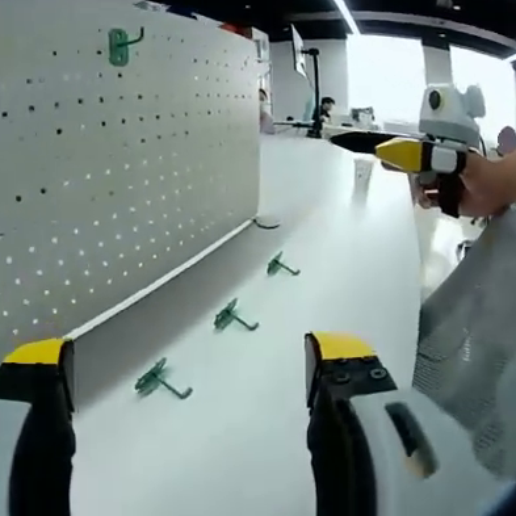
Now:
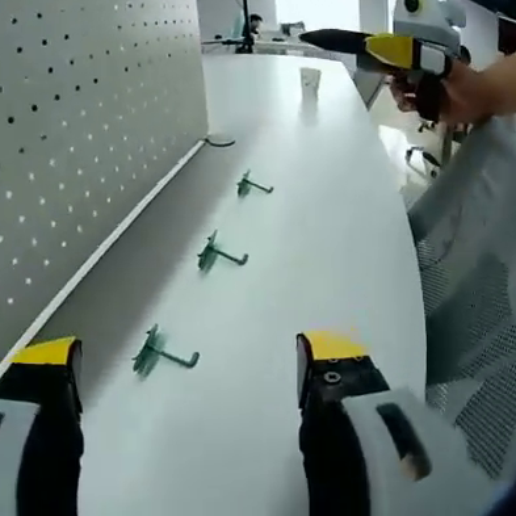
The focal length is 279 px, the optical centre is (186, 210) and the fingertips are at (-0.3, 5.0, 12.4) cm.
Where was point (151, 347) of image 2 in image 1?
[155, 374]
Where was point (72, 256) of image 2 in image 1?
[98, 302]
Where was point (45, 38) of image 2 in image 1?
[124, 118]
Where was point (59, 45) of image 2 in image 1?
[135, 124]
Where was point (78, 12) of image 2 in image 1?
[153, 98]
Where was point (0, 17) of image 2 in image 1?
[89, 94]
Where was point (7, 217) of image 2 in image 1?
[49, 257]
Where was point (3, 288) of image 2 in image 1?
[31, 309]
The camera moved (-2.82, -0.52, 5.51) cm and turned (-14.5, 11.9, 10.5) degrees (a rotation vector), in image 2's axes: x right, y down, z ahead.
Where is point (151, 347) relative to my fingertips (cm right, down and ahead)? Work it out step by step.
Match in image 1: (155, 374)
Lens distortion: too large to triangulate
Depth ~ 20.2 cm
Right of the camera ~ -2.8 cm
Down from the camera ~ 10.9 cm
From the fingertips = (right, down, depth) - fingertips = (-2.8, 10.9, 20.2) - (-0.3, 5.0, 12.4) = (-2.5, 5.9, 7.8) cm
Would closing now pinch that exact spot? no
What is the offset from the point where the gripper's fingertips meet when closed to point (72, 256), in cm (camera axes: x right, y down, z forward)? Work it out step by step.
Match in image 1: (98, 302)
Lens distortion: too large to triangulate
Depth ~ 26.7 cm
Right of the camera ~ -11.7 cm
Down from the camera ~ 4.7 cm
From the fingertips = (right, down, depth) - fingertips = (-11.7, 4.7, 26.7) - (-0.3, 5.0, 12.4) = (-11.4, -0.3, 14.3) cm
Would closing now pinch that exact spot? no
